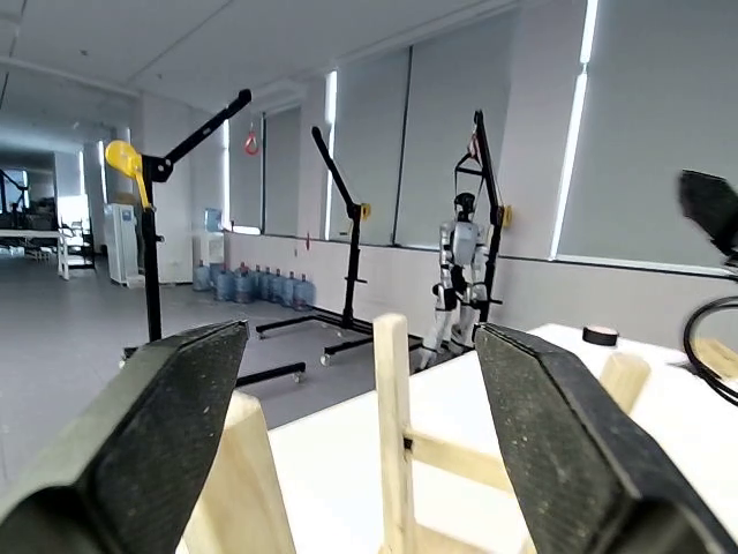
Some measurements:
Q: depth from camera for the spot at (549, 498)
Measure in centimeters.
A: 6.2 cm
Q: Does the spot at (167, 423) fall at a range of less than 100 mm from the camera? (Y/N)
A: Y
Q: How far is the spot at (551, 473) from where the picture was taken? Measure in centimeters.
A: 6.1 cm
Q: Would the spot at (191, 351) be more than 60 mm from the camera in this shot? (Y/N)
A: Y
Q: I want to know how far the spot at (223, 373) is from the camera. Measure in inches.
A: 3.4 in
